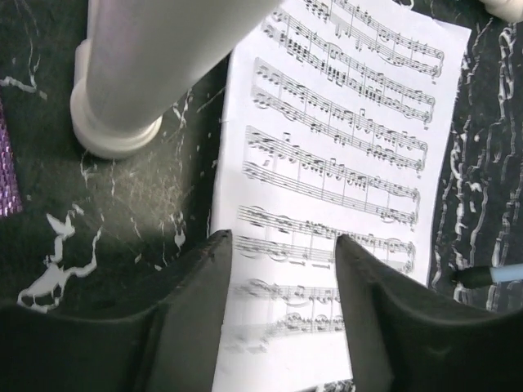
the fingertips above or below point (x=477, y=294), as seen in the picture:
above
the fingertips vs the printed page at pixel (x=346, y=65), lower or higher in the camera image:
lower
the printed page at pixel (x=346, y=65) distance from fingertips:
0.169 meters
